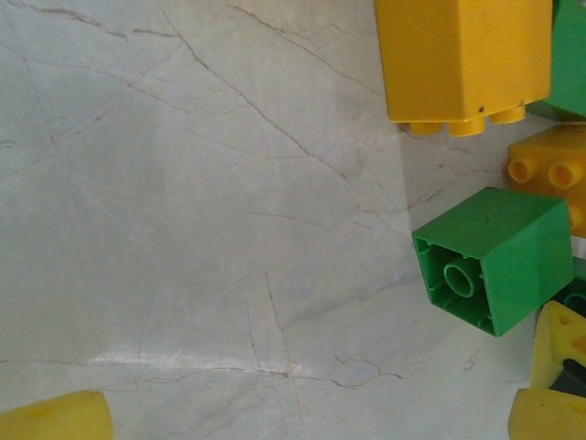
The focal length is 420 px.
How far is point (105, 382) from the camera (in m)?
0.112
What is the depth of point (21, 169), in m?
0.091
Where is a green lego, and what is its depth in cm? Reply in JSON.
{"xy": [494, 256], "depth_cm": 12.1}
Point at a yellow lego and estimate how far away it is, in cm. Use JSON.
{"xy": [465, 60], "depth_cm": 9.8}
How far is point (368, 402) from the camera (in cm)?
15.9
